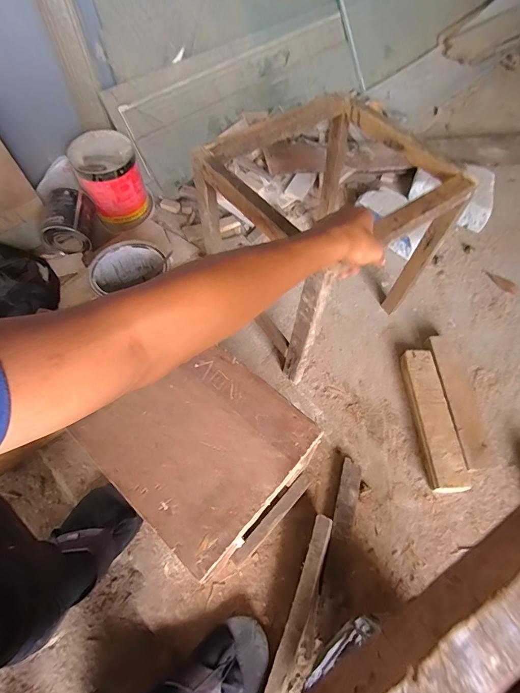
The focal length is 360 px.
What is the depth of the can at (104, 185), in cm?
94.0
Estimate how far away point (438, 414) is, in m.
0.663
